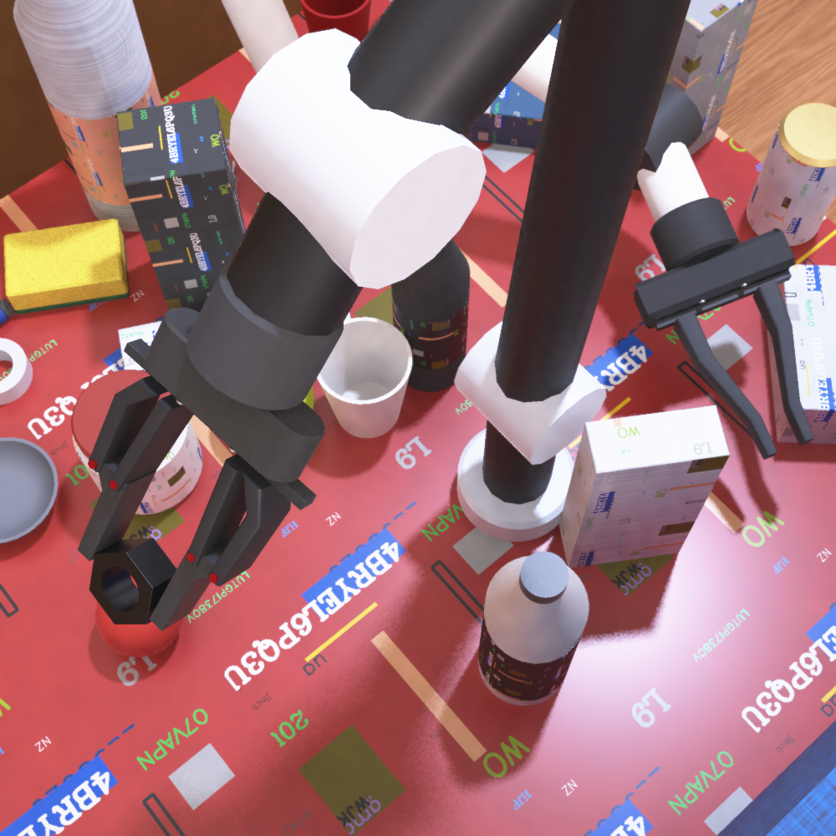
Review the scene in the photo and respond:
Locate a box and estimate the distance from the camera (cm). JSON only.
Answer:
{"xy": [181, 195], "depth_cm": 94.1}

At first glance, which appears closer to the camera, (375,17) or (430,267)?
(430,267)

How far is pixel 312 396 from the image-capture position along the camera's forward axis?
101.0 centimetres

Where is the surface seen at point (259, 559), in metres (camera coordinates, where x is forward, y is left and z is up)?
(0.994, 0.125, -0.112)

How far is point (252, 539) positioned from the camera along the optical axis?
0.573 meters

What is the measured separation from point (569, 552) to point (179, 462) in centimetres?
30.8

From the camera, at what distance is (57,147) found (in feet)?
4.798

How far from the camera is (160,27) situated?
4.711 feet

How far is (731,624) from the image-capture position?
3.174 ft

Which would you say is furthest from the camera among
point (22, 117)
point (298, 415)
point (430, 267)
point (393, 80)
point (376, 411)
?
point (22, 117)

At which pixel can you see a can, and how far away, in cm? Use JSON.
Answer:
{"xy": [797, 175], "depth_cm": 102.9}

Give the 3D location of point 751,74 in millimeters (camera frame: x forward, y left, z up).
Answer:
(2198, -585, 601)

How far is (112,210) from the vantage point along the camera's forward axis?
110.4cm

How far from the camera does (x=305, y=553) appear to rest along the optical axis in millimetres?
996

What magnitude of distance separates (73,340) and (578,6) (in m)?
0.660

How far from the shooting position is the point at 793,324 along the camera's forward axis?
101.2cm

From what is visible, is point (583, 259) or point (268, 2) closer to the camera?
point (583, 259)

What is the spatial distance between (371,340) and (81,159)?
29.0 centimetres

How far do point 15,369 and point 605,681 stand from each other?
0.544 meters
